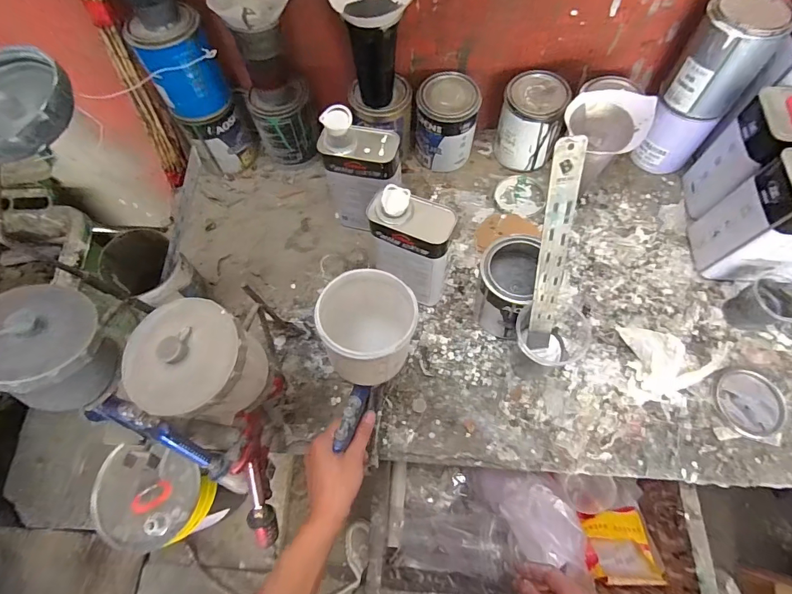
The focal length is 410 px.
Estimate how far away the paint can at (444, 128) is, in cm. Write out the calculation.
Edge pixels: (449, 71), (447, 172)
Actual size ≈ 18.3 cm
Size in pixels = √((449 − 447)² + (172 − 71)²) = 101 px
Depth = focal length × actual size / size in pixels = 410 × 18.3 / 101 = 74.3 cm
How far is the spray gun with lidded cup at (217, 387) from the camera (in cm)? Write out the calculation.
Edge pixels: (121, 360), (276, 532)
Actual size ≈ 27.3 cm
Size in pixels = √((276 − 121)² + (532 − 360)²) = 232 px
Depth = focal length × actual size / size in pixels = 410 × 27.3 / 232 = 48.2 cm
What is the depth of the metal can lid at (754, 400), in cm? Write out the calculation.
Edge pixels: (715, 404), (785, 404)
Actual size ≈ 10.2 cm
Size in pixels = 785 − 715 = 70 px
Depth = focal length × actual size / size in pixels = 410 × 10.2 / 70 = 59.7 cm
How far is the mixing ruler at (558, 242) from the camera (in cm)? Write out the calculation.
Edge pixels: (572, 136), (538, 349)
Actual size ≈ 25.0 cm
Size in pixels = √((572 − 538)² + (349 − 136)²) = 216 px
Depth = focal length × actual size / size in pixels = 410 × 25.0 / 216 = 47.5 cm
